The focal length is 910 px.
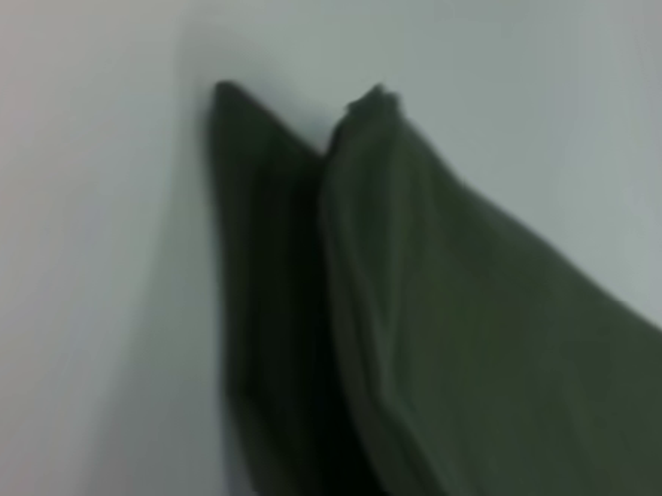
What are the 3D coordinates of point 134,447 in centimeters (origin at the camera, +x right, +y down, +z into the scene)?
(-4.2, 4.3, 19.3)

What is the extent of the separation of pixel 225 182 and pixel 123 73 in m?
0.039

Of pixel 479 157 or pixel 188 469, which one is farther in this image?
pixel 479 157

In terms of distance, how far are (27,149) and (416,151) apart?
0.169 m

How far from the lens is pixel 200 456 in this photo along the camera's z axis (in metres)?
0.207

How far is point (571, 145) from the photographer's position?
1.663 ft

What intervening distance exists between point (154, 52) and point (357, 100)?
97 millimetres

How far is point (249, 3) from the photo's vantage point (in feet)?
0.980

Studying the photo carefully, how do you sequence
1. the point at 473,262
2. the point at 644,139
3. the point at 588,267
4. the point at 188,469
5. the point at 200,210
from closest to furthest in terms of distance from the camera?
the point at 188,469, the point at 200,210, the point at 473,262, the point at 588,267, the point at 644,139

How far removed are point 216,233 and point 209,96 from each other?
0.149 feet

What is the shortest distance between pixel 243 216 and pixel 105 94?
0.160 feet

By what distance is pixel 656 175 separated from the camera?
0.625 m

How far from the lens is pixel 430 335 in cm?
30.0

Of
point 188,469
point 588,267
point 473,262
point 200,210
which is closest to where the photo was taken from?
point 188,469

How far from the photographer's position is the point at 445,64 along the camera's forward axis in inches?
16.01

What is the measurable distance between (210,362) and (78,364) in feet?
0.129

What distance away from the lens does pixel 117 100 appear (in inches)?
9.12

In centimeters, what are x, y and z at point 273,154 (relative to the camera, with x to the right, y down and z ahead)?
(-1.7, -2.8, 27.2)

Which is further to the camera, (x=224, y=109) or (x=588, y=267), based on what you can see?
(x=588, y=267)

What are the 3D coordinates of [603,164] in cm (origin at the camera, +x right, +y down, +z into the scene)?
(15.9, -4.9, 54.0)

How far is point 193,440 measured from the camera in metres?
0.207

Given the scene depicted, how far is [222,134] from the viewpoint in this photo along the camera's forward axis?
257 millimetres
